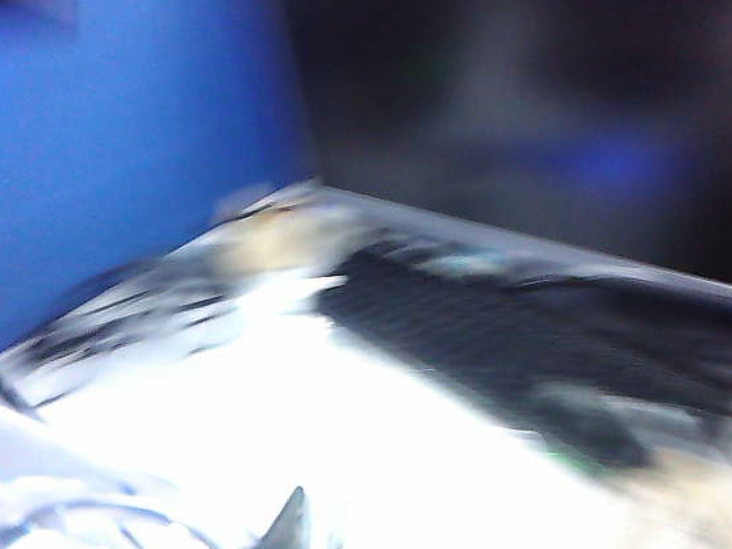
In this picture, how far from the camera is the spot at pixel [170, 380], in centimetres? Format: JSON
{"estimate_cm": 61.8}

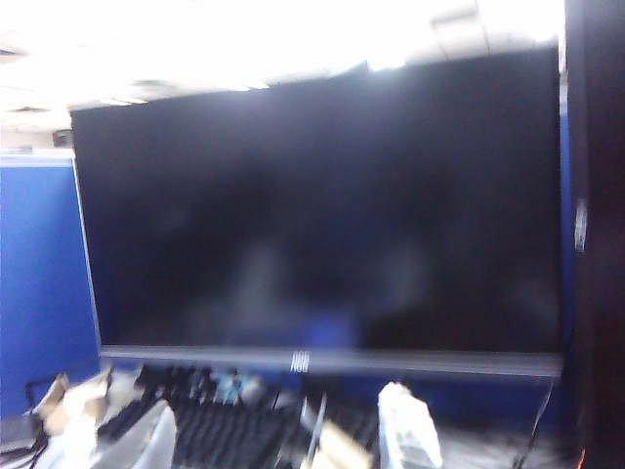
In this picture, how far from the camera is the monitor at [313, 214], in centimetres? Format: JSON
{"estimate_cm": 55.6}

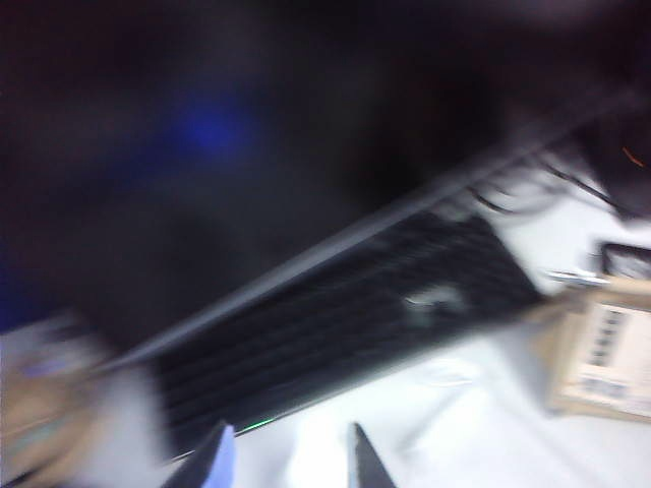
In this picture, how far from the camera is the black keyboard at [336, 325], in centimetres? Format: JSON
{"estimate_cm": 50.5}

